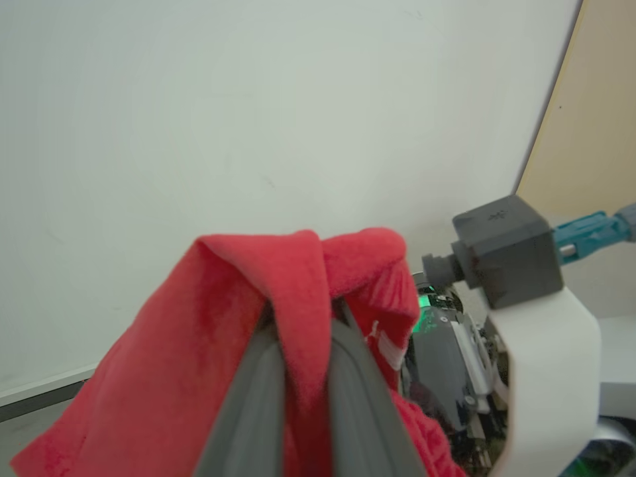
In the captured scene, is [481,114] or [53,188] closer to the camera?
[53,188]

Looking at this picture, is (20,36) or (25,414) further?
(25,414)

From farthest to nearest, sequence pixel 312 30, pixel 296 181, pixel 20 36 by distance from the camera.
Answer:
pixel 296 181, pixel 312 30, pixel 20 36

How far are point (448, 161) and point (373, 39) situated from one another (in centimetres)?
57.3

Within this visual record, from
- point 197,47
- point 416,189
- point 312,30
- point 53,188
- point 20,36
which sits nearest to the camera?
point 20,36

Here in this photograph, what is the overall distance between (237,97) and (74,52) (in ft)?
0.907

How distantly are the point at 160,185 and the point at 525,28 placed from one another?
4.312 feet

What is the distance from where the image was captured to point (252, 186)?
2.418ft

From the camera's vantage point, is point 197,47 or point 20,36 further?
point 197,47

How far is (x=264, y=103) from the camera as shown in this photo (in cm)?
68.6

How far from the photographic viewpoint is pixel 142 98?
538 mm

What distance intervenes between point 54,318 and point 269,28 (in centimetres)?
69.3

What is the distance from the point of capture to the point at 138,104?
536 mm

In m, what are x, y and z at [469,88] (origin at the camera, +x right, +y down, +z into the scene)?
(0.504, -0.501, 1.119)

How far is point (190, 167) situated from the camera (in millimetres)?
632

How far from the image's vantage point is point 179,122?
590mm

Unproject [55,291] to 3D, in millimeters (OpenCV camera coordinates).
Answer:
(-474, 96, 542)

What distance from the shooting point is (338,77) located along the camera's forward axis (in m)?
0.784

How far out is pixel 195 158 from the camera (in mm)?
631

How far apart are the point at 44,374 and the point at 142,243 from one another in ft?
1.059

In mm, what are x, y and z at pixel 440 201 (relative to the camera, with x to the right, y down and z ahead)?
(474, -144, 1286)

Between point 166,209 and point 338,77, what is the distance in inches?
19.78

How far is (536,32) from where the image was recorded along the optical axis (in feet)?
3.912
